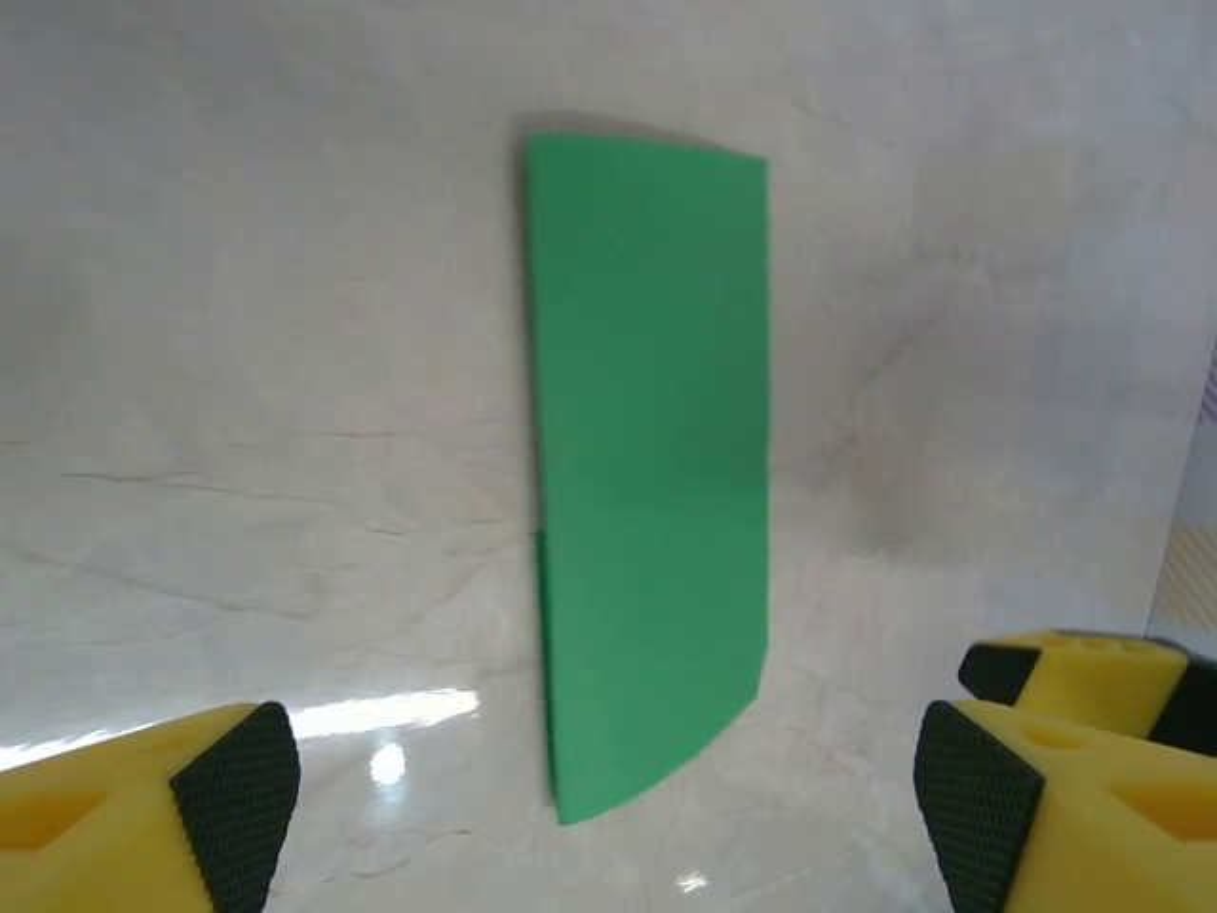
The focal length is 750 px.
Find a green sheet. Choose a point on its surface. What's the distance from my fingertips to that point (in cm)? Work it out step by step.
Where the fingertips would meet: at (604, 741), depth ≈ 9.3 cm
Green sheet: at (649, 257), depth ≈ 21.0 cm
Forward = object depth - fingertip depth = 21.0 - 9.3 = 11.7 cm
Right of the fingertips ≈ 1.4 cm
Down from the fingertips ≈ -9.2 cm
Distance = sqrt(forward^2 + right^2 + down^2) = sqrt(11.7^2 + 1.4^2 + (-9.2)^2) = 14.9 cm
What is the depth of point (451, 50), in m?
0.165
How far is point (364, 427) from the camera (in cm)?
16.8
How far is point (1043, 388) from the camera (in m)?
0.394
